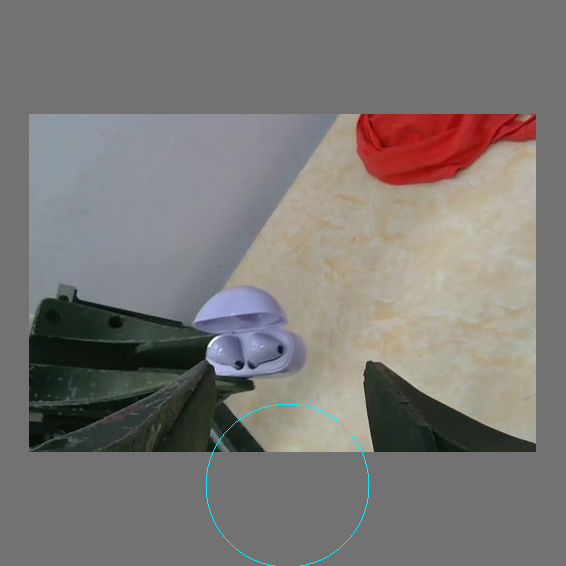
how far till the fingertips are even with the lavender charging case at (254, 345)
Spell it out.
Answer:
Two centimetres.
